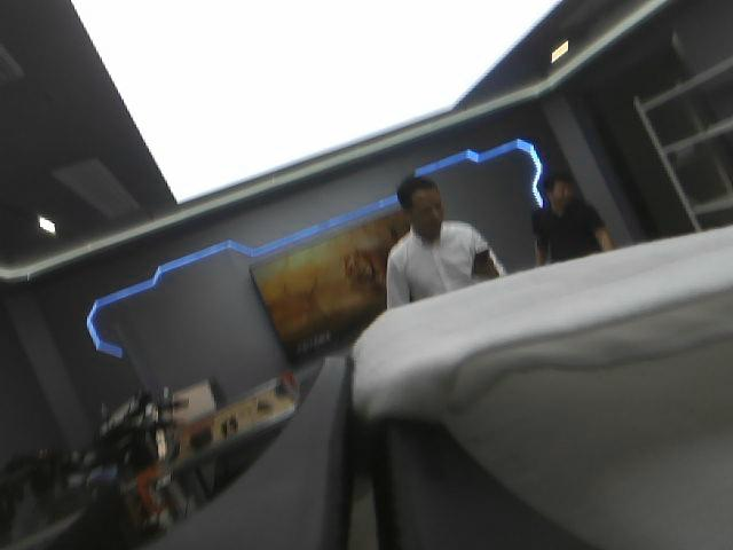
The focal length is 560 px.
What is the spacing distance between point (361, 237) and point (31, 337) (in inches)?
85.57

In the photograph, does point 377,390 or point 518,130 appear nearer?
point 377,390

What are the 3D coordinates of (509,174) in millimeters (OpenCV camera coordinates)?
(1126, -552, 4337)

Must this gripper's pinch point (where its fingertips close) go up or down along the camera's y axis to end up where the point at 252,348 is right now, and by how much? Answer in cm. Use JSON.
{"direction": "down", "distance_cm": 64.9}

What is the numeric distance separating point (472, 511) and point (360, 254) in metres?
3.863

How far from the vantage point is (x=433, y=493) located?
0.070 meters

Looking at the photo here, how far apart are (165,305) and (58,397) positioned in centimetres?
81.5

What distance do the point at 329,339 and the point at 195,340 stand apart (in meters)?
0.877

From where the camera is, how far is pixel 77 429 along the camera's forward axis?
3507mm

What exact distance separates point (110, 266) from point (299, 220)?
4.156ft

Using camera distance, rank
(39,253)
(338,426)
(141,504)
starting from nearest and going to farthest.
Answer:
(338,426) < (141,504) < (39,253)

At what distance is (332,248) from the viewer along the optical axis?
12.817 ft

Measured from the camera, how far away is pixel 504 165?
14.251ft

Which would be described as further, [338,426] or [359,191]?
[359,191]

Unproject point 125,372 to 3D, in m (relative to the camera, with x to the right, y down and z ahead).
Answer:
(-1.497, 0.800, 3.616)

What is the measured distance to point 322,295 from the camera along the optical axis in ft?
12.583

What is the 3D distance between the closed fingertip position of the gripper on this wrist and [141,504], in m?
2.378

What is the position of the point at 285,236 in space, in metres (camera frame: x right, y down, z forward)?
(-0.529, -0.071, 3.937)

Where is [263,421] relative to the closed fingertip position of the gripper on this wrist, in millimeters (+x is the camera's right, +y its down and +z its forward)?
(-403, 686, 2217)

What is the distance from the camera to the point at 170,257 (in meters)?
3.796

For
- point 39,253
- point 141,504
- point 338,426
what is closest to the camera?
point 338,426

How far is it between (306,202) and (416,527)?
398.0 centimetres

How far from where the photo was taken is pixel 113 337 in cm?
364.3

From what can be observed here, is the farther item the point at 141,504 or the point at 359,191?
the point at 359,191

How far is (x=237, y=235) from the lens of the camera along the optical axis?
3892mm

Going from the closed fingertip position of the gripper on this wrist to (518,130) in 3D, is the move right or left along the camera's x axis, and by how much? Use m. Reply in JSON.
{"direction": "right", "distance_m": 1.221}

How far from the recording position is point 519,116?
4.466 metres
